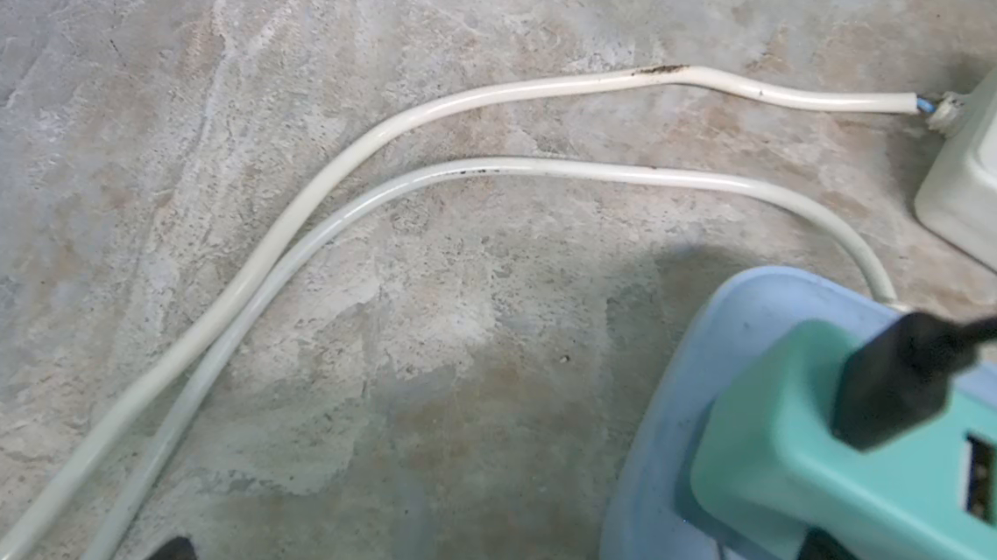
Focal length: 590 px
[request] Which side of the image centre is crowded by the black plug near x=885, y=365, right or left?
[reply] right
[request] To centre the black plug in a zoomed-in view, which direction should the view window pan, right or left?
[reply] right
